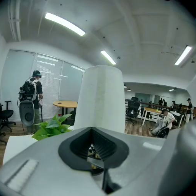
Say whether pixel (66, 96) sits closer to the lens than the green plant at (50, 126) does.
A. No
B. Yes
A. No
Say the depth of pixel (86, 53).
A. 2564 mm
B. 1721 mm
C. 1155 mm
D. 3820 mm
A. 2564 mm
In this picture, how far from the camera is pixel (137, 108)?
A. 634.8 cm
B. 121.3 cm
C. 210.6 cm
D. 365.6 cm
C. 210.6 cm
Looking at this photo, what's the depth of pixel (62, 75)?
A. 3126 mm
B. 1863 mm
B. 1863 mm
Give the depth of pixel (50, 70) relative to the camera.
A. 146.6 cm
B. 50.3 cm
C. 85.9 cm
A. 146.6 cm
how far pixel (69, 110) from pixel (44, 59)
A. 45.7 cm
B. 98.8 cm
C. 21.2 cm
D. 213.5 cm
D. 213.5 cm
